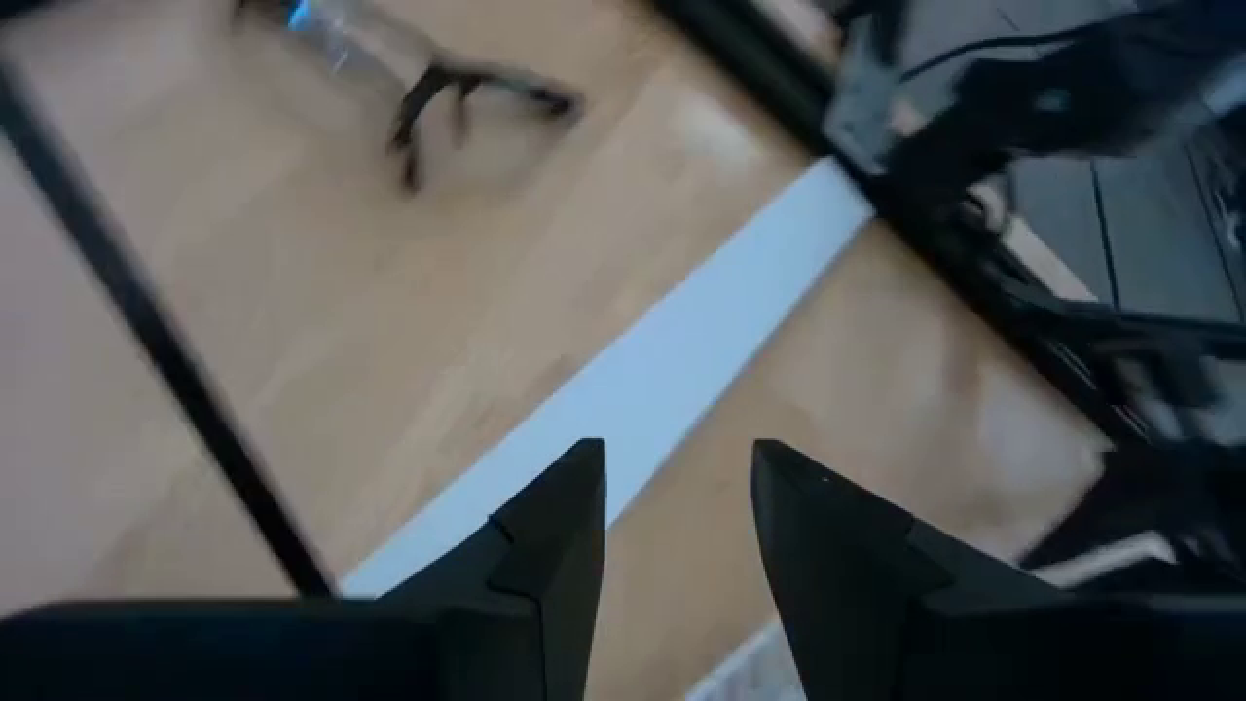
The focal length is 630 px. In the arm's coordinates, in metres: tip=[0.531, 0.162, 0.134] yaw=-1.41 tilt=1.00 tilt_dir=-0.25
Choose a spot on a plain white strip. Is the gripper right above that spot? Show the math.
Plain white strip: at (647, 388)
Where the gripper would land: (453, 586)
Error right in the picture ≈ 0.071 m
Error up in the picture ≈ 0.087 m
Picture right, in the arm's axes = (cos(yaw), sin(yaw)) = (cos(-1.41), sin(-1.41)) = (0.160, -0.987)
Picture up, in the arm's axes = (-sin(yaw), cos(yaw)) = (0.987, 0.160)
Move = error right * picture right + error up * picture up = 0.071 * (0.160, -0.987) + 0.087 * (0.987, 0.160) = (0.097, -0.056) m
Target = tip + move = (0.531, 0.162) + (0.097, -0.056) = (0.628, 0.106) m
Distance to move = sqrt(0.097^2 + (-0.056)^2) = 0.112 m
Lined up (within 0.02 m)? 0.112 >= 0.02, so no
